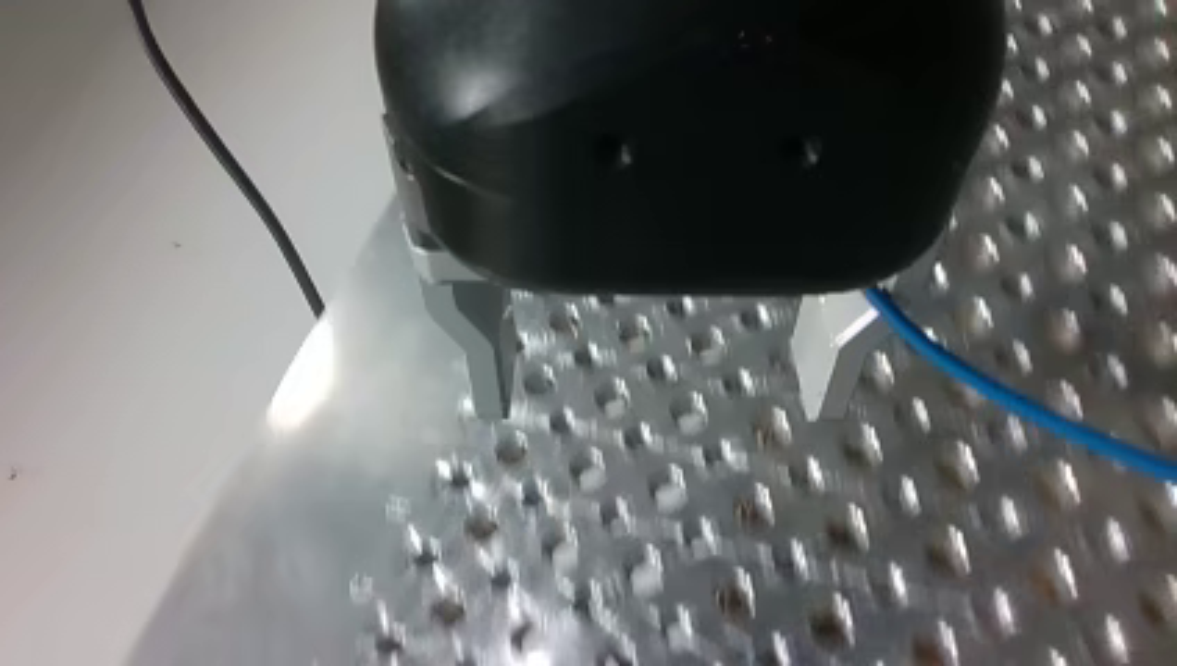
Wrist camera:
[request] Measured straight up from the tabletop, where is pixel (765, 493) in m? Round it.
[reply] 0.00 m.
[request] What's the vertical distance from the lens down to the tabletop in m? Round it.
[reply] 0.18 m.
